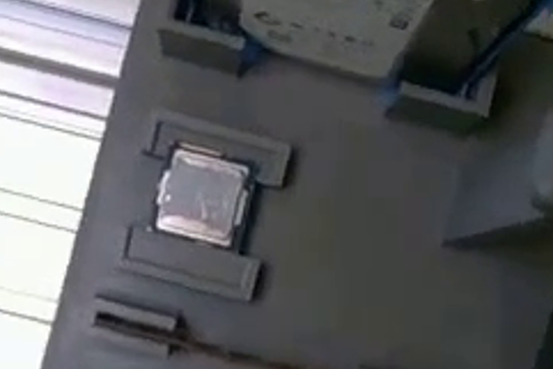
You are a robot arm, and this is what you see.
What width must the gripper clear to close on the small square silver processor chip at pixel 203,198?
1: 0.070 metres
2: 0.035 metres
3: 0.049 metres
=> 2: 0.035 metres
